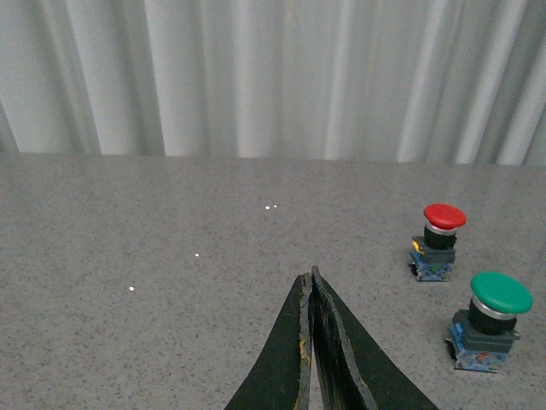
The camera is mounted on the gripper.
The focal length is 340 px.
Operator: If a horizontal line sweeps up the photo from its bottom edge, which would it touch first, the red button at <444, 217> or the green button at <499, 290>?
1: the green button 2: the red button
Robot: 1
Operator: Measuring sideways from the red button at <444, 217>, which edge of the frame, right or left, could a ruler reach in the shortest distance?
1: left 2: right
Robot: 2
